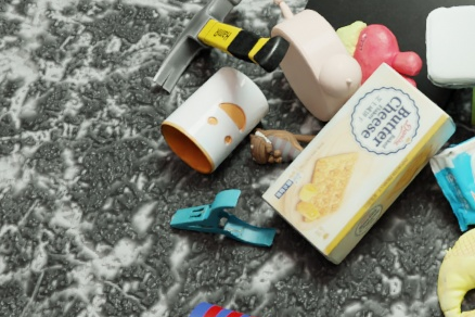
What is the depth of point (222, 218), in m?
1.109
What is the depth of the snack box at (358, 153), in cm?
112.0
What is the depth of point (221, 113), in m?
1.150
